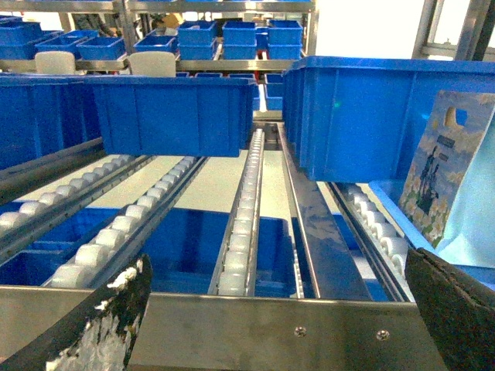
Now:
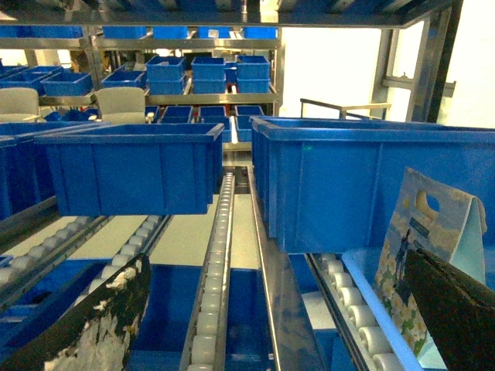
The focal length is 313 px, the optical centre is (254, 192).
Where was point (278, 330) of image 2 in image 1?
[308, 227]
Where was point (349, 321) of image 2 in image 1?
[372, 234]
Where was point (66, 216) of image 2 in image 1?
[110, 155]
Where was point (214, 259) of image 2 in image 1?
[247, 188]
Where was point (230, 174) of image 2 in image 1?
[259, 130]
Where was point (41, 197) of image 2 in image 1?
[88, 137]
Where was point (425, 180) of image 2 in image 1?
[456, 95]
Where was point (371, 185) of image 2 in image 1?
[401, 116]
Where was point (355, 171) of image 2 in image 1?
[386, 101]
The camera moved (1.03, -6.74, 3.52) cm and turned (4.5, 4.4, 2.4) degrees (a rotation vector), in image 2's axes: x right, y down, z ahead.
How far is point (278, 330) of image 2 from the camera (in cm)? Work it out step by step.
In image 1: (308, 227)
Lens distortion: small
Without the rotation = (308, 227) rotated by (-4.5, -4.4, -2.4) degrees = (286, 250)
Disparity in y = 250 − 330 = -80 px
Pixels from centre = 250 − 192 = 58 px
Depth = (focal length × move down − pixels from centre × move ahead) ÷ disparity = (313 × (-6.74) − 58 × 3.52) ÷ (-80) = (-2109.62 − 204.16) ÷ (-80) = -2313.78 ÷ (-80) = 28.9 cm
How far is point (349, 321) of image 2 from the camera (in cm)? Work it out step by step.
In image 1: (372, 234)
Lens distortion: small
Without the rotation = (372, 234) rotated by (-4.5, -4.4, -2.4) degrees = (349, 253)
Disparity in y = 253 − 321 = -68 px
Pixels from centre = 253 − 192 = 61 px
Depth = (focal length × move down − pixels from centre × move ahead) ÷ disparity = (313 × (-6.74) − 61 × 3.52) ÷ (-68) = (-2109.62 − 214.72) ÷ (-68) = -2324.34 ÷ (-68) = 34.2 cm
